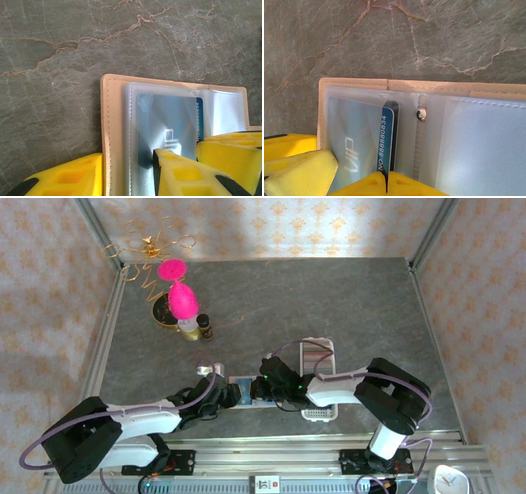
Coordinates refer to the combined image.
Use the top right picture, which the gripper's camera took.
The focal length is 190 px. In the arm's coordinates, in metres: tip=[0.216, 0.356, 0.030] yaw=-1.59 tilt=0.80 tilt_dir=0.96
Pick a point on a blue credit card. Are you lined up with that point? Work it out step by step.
Blue credit card: pixel (387, 137)
Going straight down, the gripper lands at: (403, 175)
Gap right in the image ≈ 0.002 m
Gap up in the image ≈ 0.023 m
Image right, in the arm's axes = (cos(yaw), sin(yaw)) = (cos(-1.59), sin(-1.59)) = (-0.019, -1.000)
Image up, in the arm's axes = (-sin(yaw), cos(yaw)) = (1.000, -0.019)
Move = gap right × image right + gap up × image up = 0.002 × (-0.019, -1.000) + 0.023 × (1.000, -0.019) = (0.023, -0.002) m
New position = tip + move = (0.216, 0.356) + (0.023, -0.002) = (0.239, 0.354) m
Length of the move = √(0.023² + (-0.002)²) = 0.023 m
Lined up (within 0.02 m)? 0.023 ≥ 0.02, so no
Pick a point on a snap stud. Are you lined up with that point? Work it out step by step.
Snap stud: pixel (421, 113)
Going straight down, the gripper lands at: (403, 175)
Gap right in the image ≈ 0.012 m
Gap up in the image ≈ 0.034 m
Image right, in the arm's axes = (cos(yaw), sin(yaw)) = (cos(-1.59), sin(-1.59)) = (-0.019, -1.000)
Image up, in the arm's axes = (-sin(yaw), cos(yaw)) = (1.000, -0.019)
Move = gap right × image right + gap up × image up = 0.012 × (-0.019, -1.000) + 0.034 × (1.000, -0.019) = (0.034, -0.013) m
New position = tip + move = (0.216, 0.356) + (0.034, -0.013) = (0.250, 0.343) m
Length of the move = √(0.034² + (-0.013)²) = 0.036 m
Lined up (within 0.02 m)? 0.036 ≥ 0.02, so no
